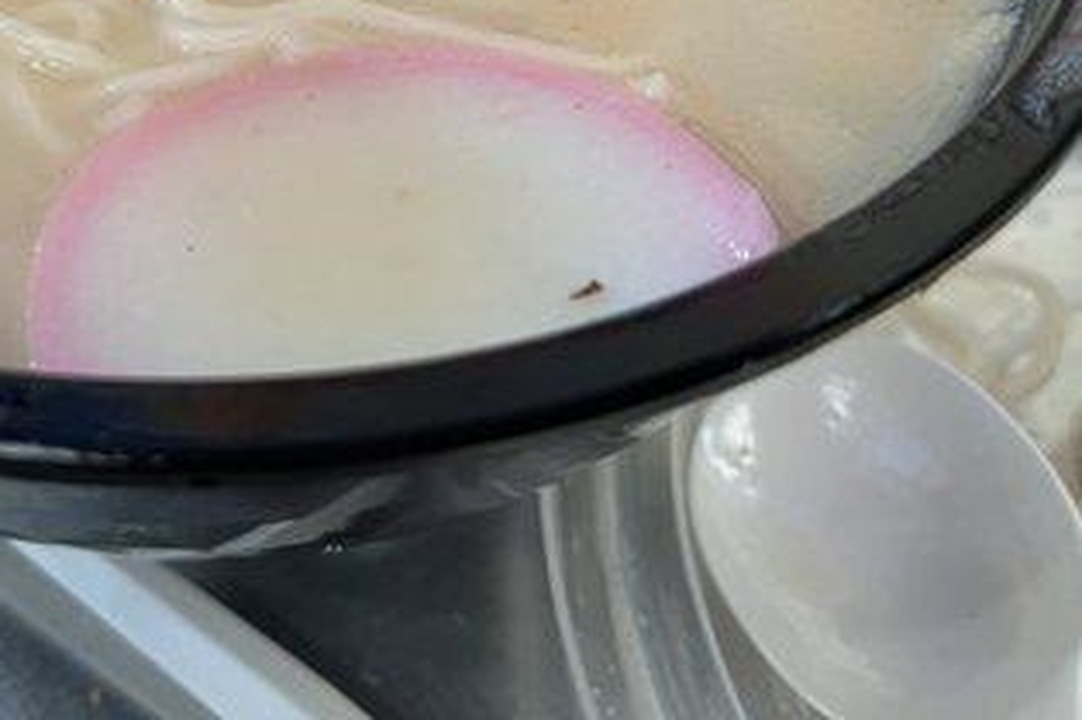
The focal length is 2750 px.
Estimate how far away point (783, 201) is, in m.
0.23
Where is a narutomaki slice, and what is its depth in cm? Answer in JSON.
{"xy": [380, 218], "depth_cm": 22.2}
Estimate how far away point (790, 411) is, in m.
0.26
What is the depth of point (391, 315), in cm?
21.3
